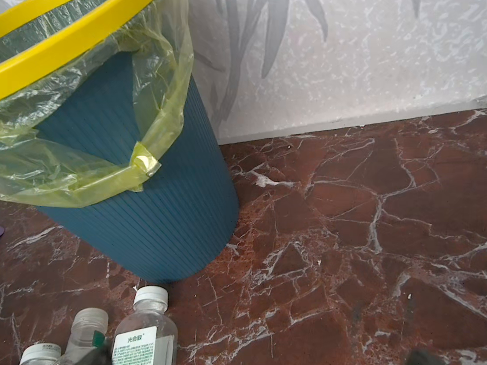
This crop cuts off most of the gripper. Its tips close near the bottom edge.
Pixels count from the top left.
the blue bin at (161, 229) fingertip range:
0.264 m
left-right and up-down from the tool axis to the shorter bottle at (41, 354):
0.250 m left / 0.232 m down
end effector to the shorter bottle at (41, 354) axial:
0.175 m
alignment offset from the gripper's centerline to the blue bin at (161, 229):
0.102 m left / 0.100 m down
